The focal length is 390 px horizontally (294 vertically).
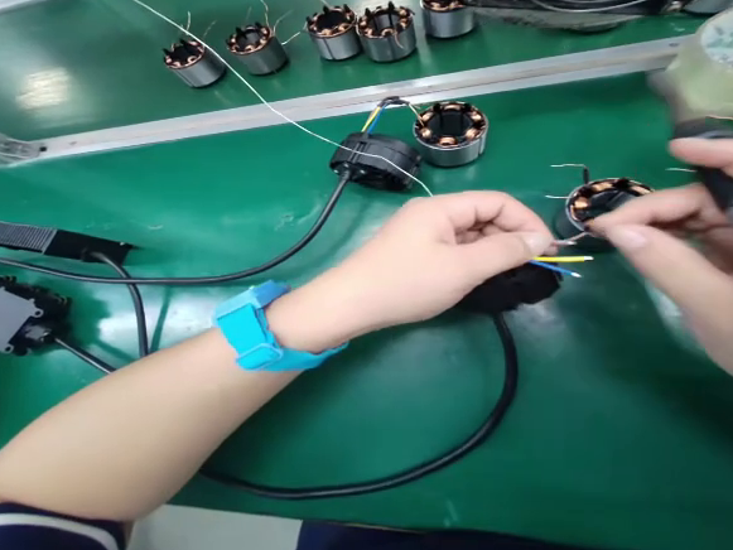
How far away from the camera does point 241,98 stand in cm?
41.0

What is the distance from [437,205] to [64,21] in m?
0.804

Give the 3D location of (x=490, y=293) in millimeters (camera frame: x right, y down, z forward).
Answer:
(62, 10, 208)

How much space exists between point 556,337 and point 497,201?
139 millimetres

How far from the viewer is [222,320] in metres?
0.188

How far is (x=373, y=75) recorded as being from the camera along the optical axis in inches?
14.64

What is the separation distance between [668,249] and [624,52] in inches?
11.12

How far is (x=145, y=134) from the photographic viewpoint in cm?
39.6

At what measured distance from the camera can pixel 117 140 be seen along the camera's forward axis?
403mm

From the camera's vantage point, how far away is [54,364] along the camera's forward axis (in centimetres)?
37.0

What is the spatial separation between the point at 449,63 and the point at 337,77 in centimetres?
12.4

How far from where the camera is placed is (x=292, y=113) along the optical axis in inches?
13.03

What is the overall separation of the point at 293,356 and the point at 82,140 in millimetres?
455

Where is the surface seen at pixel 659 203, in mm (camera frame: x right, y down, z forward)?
(125, -42, 169)

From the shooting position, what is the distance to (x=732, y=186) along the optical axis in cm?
14.9

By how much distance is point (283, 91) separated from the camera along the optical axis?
395 mm

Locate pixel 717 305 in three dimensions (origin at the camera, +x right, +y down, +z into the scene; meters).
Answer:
(0.125, 0.012, 0.153)
